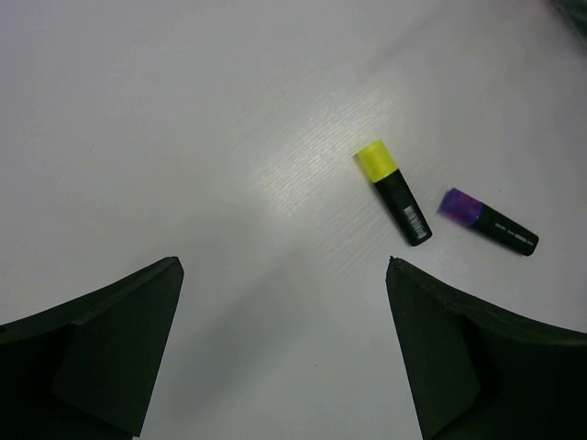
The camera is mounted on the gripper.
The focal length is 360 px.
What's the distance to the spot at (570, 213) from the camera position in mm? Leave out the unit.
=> 369
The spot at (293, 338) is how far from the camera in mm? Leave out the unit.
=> 337
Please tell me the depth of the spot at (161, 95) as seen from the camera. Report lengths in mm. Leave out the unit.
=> 319
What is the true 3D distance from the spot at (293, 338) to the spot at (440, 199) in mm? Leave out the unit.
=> 196
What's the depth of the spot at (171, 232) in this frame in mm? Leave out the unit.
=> 322
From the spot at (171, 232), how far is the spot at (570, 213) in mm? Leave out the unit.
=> 400
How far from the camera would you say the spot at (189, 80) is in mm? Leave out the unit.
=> 322
